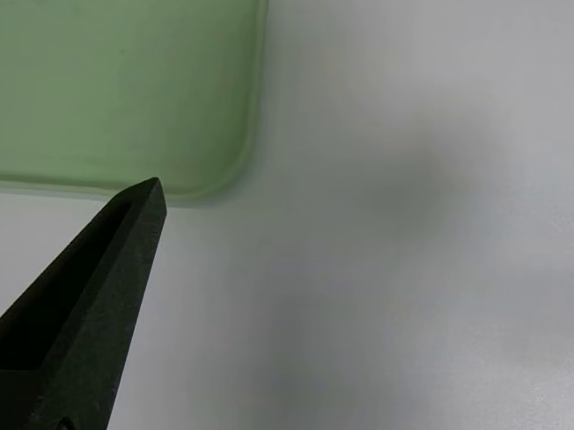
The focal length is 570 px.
Query: What's the range from the camera to pixel (378, 22)?
[A] 182 mm [B] 126 mm [C] 377 mm [D] 262 mm
Result: [D]
Query: What's the range from the camera to pixel (406, 310)?
[A] 253 mm [B] 124 mm
Result: [A]
Query: What's the range from the camera to pixel (59, 90)?
[A] 295 mm [B] 562 mm
Result: [A]
Query: What's the range from the camera to pixel (31, 99)?
[A] 627 mm [B] 2777 mm [C] 298 mm [D] 1320 mm
Result: [C]
Query: What's the range from the camera to pixel (473, 299)?
[A] 162 mm [B] 247 mm [C] 106 mm [D] 376 mm
Result: [B]
